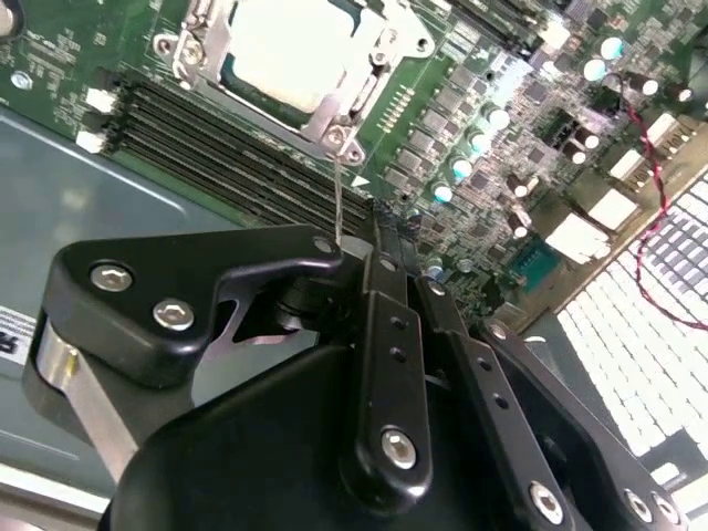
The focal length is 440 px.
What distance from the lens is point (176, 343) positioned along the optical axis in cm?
6.7

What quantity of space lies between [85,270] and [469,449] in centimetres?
7.1

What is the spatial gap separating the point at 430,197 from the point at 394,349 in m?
0.146

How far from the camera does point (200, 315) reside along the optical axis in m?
0.074

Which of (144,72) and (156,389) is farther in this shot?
(144,72)

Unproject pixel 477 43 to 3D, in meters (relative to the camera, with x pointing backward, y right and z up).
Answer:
(-0.181, 0.052, 0.091)

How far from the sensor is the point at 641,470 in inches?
3.40

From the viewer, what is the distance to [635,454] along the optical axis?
144 mm

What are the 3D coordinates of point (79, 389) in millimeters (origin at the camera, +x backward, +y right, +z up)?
(-72, -45, -21)

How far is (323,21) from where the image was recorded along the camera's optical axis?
172 mm

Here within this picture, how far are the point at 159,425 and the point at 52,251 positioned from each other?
0.414 ft

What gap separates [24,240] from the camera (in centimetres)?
15.5

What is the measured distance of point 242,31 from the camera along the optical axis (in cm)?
17.5

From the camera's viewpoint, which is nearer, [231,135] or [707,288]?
[707,288]

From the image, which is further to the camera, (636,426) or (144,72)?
(144,72)

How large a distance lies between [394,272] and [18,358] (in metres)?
0.110

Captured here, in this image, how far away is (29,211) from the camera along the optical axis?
0.166m

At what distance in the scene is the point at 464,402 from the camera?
0.083 meters

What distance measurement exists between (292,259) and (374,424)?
47 millimetres

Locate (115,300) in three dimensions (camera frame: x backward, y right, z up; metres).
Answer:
(-0.069, -0.037, -0.006)

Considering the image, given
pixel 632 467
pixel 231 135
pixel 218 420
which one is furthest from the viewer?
pixel 231 135

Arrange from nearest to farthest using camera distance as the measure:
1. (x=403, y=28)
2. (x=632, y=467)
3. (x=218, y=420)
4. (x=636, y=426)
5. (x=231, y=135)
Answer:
(x=218, y=420), (x=632, y=467), (x=636, y=426), (x=403, y=28), (x=231, y=135)

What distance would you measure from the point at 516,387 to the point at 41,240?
0.547ft
